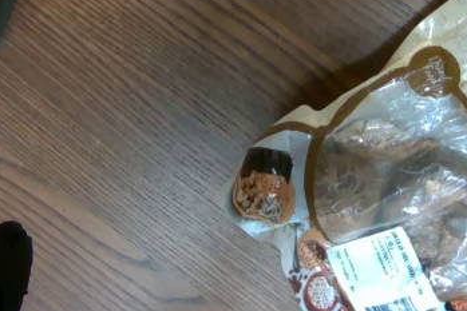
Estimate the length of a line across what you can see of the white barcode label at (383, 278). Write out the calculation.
Actual span ≈ 4.1 cm
Edge pixels: (346, 298), (419, 260)
Span in pixels = sqrt((419 - 346)^2 + (298 - 260)^2) = 82 px
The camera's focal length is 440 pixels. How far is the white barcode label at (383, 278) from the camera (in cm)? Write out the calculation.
Depth = focal length * actual span / span in pixels = 440 * 4.1 / 82 = 22.0 cm
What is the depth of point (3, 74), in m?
0.26
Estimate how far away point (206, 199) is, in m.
0.25
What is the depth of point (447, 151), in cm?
19.5
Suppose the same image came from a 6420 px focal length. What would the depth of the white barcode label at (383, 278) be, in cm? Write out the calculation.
Depth = focal length * actual span / span in pixels = 6420 * 4.1 / 82 = 321.0 cm
